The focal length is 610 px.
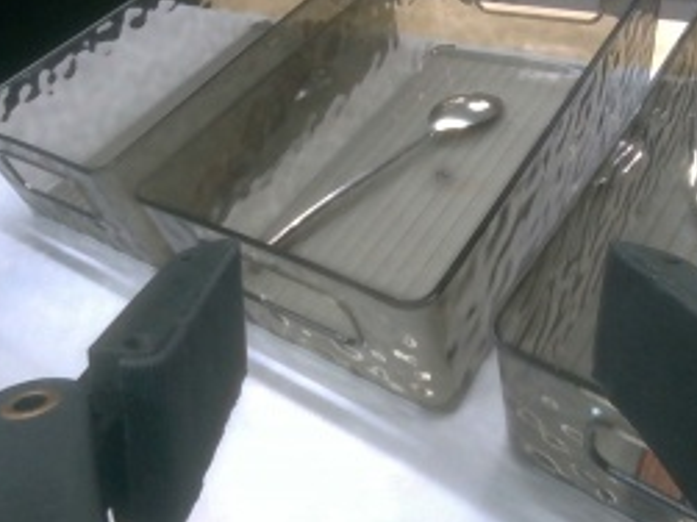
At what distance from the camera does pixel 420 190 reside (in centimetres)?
33.7

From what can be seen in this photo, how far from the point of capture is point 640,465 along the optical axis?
178 mm

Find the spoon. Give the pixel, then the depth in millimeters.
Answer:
(465, 112), 372 millimeters

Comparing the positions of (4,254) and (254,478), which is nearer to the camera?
(254,478)

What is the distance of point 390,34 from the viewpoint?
387mm

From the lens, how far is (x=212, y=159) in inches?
11.81

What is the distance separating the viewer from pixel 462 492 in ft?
0.742

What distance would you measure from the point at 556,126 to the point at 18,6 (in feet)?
1.817

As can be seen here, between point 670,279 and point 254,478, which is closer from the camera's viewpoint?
point 670,279

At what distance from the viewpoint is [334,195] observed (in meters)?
0.347

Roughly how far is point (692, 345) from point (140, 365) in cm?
6.5

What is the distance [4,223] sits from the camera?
0.415 m

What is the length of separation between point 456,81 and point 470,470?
0.863ft

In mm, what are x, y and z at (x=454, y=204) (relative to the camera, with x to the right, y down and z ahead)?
(57, -31, 324)

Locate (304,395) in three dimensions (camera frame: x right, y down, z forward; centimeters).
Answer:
(-1.9, 5.9, 27.0)

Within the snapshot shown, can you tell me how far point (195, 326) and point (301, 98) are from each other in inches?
11.04

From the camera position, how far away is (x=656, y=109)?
24.6 cm

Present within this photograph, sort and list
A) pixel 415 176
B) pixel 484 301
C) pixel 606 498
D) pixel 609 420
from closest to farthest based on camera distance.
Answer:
1. pixel 609 420
2. pixel 606 498
3. pixel 484 301
4. pixel 415 176
